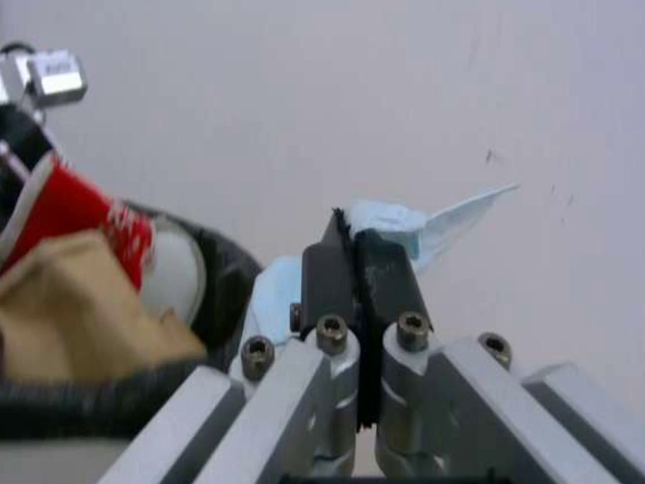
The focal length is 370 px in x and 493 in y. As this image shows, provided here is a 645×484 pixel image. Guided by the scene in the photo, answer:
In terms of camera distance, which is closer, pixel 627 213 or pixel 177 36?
pixel 627 213

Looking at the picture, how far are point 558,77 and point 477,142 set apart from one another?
119 mm

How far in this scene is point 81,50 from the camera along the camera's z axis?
0.89 m

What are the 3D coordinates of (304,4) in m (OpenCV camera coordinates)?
(-0.033, -0.320, 0.662)

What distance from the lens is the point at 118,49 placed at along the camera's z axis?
0.84 metres

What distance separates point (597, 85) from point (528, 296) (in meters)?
0.23

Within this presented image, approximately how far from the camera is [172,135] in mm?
750

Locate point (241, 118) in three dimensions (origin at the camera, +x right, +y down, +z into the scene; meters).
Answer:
(-0.153, -0.173, 0.689)

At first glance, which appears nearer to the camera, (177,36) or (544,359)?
(544,359)

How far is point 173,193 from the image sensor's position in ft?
2.40

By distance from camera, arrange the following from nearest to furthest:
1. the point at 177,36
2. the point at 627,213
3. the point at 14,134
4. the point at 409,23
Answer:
1. the point at 14,134
2. the point at 627,213
3. the point at 409,23
4. the point at 177,36

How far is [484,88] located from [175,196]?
0.57m

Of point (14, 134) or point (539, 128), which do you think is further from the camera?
point (539, 128)

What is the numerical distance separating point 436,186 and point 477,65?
14.5cm

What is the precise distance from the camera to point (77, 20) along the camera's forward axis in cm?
91.1

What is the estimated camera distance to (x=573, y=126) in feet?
1.61

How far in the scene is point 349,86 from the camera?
61.4cm

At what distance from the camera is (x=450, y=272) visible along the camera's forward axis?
0.53 metres

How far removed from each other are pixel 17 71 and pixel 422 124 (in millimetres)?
486

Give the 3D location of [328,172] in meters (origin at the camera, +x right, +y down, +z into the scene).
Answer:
(0.010, -0.085, 0.613)

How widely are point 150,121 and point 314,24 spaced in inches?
15.22

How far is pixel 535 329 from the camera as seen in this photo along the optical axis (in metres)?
0.48

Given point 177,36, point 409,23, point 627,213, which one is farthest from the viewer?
point 177,36
